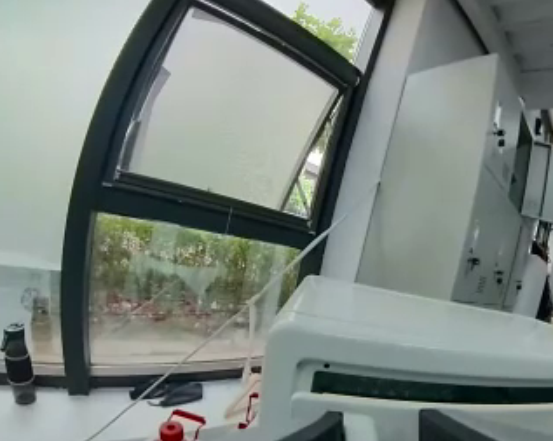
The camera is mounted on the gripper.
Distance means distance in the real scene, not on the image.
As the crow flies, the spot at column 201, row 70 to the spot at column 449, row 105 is 38.3 inches.
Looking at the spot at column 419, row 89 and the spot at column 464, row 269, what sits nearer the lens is the spot at column 464, row 269.
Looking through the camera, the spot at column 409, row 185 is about 34.4 inches away.
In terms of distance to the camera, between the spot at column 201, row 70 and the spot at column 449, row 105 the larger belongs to the spot at column 201, row 70.
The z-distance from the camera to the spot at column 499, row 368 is 4.1 inches.
